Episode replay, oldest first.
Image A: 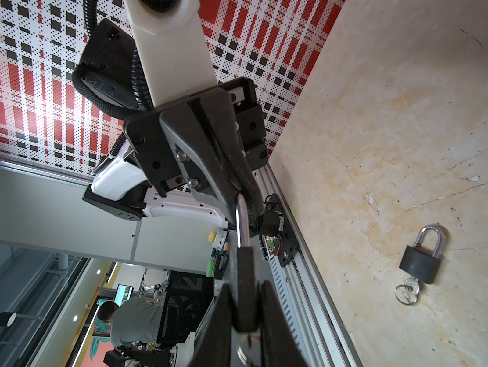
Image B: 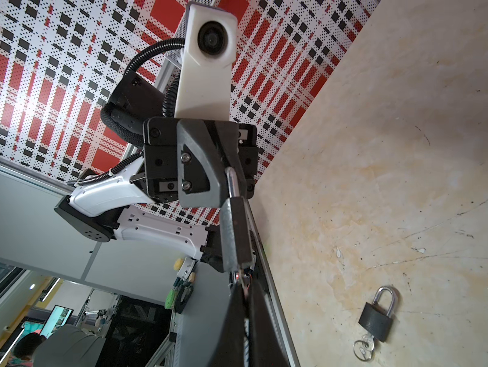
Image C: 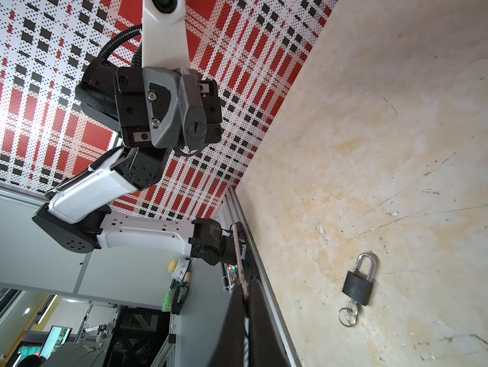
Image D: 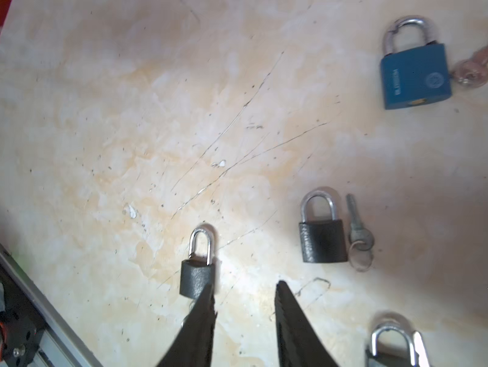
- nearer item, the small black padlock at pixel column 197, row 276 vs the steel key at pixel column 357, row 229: the steel key
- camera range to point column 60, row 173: 10.8 in
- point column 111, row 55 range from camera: 10.2 in
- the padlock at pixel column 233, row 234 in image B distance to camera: 3.6 in
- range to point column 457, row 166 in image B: 10.4 in
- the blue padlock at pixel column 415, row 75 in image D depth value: 5.5 in
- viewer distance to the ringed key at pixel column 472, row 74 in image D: 5.5 in
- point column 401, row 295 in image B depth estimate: 10.2 in
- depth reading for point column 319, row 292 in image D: 6.4 in
